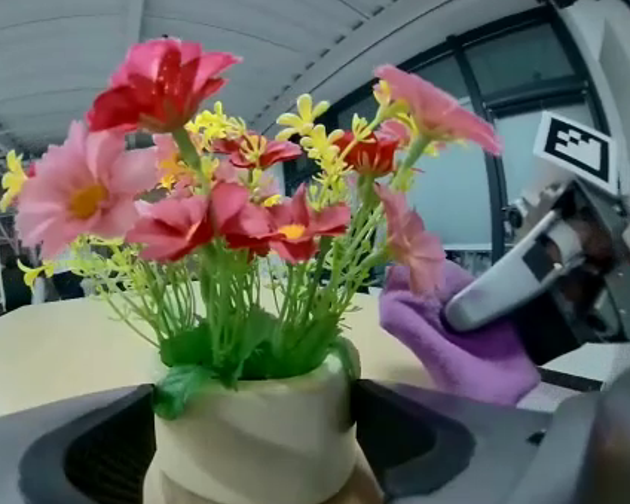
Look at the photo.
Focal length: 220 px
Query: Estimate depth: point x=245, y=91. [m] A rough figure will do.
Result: 2.54 m
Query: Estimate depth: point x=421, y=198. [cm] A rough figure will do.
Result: 214 cm
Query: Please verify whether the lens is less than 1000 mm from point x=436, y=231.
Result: no
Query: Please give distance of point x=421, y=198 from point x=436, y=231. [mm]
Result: 335 mm
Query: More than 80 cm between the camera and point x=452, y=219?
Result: yes
